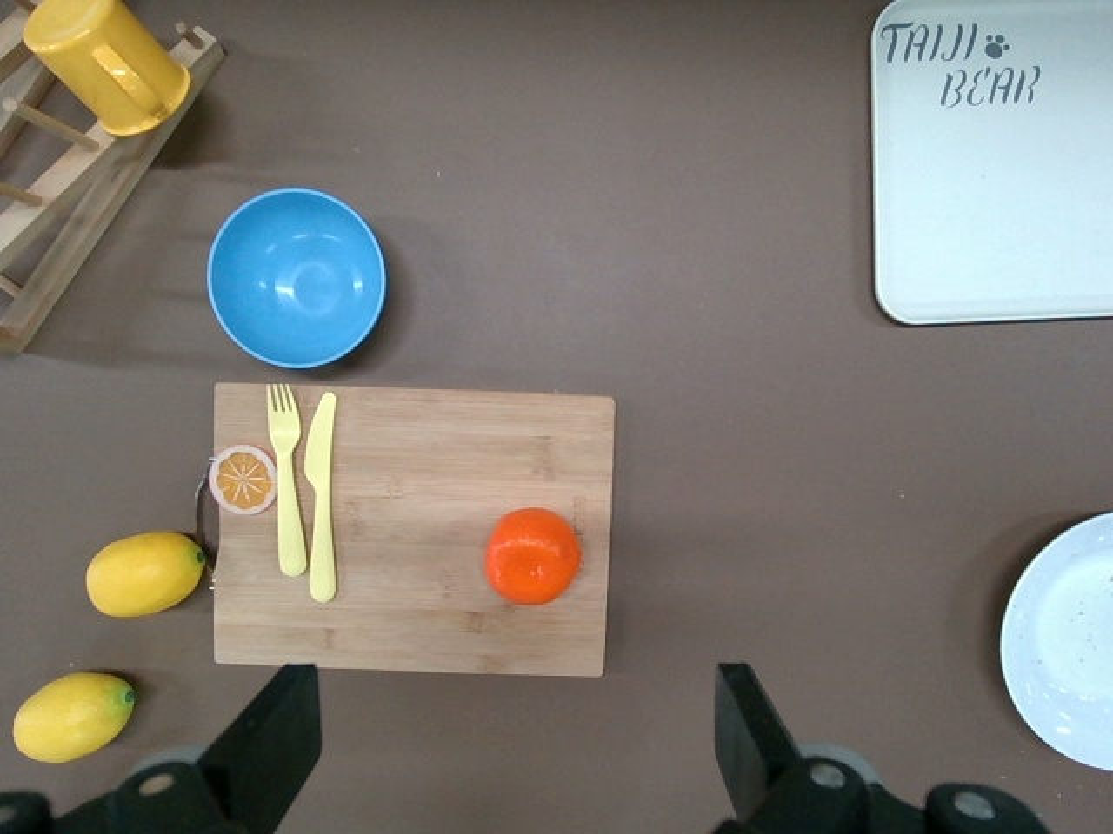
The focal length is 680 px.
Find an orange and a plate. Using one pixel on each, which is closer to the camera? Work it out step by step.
Orange: at (534, 556), depth: about 50.0 cm
Plate: at (1056, 629), depth: about 58.2 cm
Depths: 50.0 < 58.2
Closer to the camera: orange
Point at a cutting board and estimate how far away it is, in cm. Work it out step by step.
Location: (430, 464)
Edges: (220, 522), (609, 537)
Apparent size = sqrt((609 - 220)^2 + (537 - 522)^2) = 389 px
Physical size: about 32.4 cm
Depth = focal length * physical size / apparent size = 680 * 32.4 / 389 = 56.6 cm
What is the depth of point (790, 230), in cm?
56.4
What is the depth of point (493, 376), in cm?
56.8
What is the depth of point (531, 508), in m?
0.543
